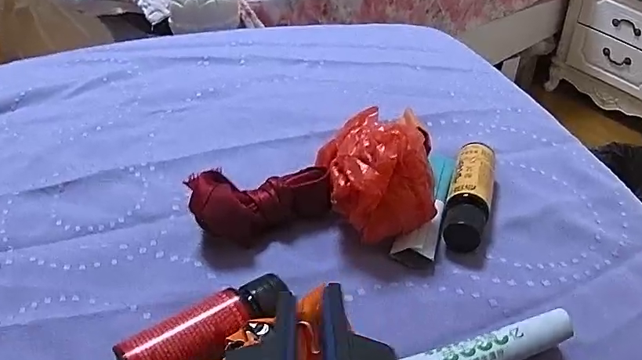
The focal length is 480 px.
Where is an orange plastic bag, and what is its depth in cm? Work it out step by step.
Location: (377, 160)
Opposite edges: (331, 192), (427, 155)
Apparent size = √((427 − 331)² + (192 − 155)²) = 103 px
Actual size ≈ 4.5 cm
Distance = focal length × actual size ÷ apparent size = 480 × 4.5 ÷ 103 = 21.0 cm
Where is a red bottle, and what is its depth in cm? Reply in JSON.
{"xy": [190, 340], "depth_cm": 15.4}
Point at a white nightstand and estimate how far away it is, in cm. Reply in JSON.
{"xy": [625, 41], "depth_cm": 146.3}
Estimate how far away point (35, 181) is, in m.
0.255
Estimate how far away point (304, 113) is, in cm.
32.1
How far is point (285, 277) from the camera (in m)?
0.208
